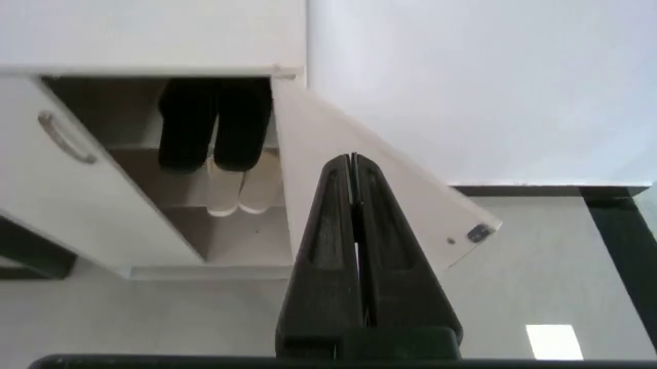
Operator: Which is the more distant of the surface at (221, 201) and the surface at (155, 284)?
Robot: the surface at (155, 284)
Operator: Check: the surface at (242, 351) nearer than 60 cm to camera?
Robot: no
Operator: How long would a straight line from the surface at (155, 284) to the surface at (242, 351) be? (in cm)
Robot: roughly 35.9 cm
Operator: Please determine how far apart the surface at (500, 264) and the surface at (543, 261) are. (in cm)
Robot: roughly 15.0 cm
